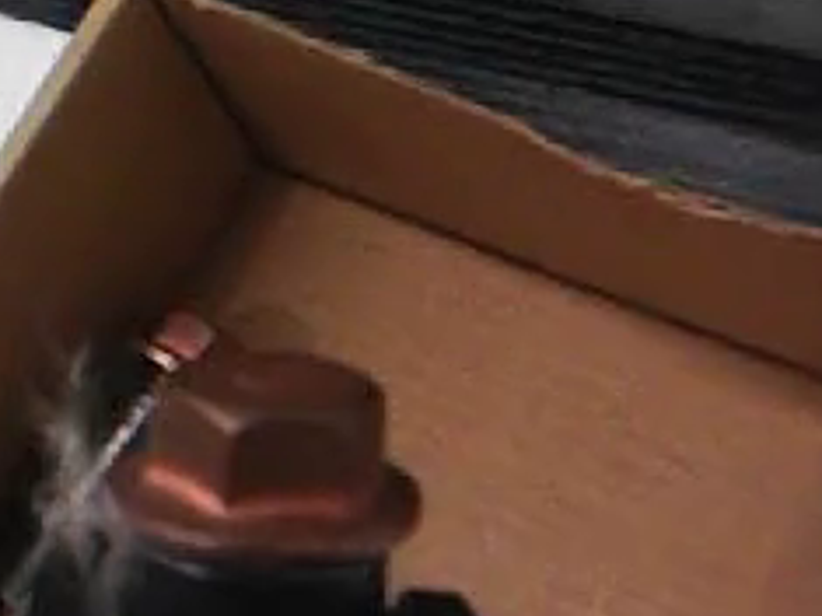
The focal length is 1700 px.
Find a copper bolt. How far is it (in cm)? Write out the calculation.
Location: (260, 463)
Opposite edges: (264, 355), (264, 558)
Apparent size = 558 - 355 = 203 px
Actual size ≈ 1.3 cm
Distance from the camera = focal length * actual size / apparent size = 1700 * 1.3 / 203 = 10.9 cm
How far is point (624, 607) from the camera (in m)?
0.22
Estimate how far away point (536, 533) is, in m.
0.23
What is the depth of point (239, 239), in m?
0.26
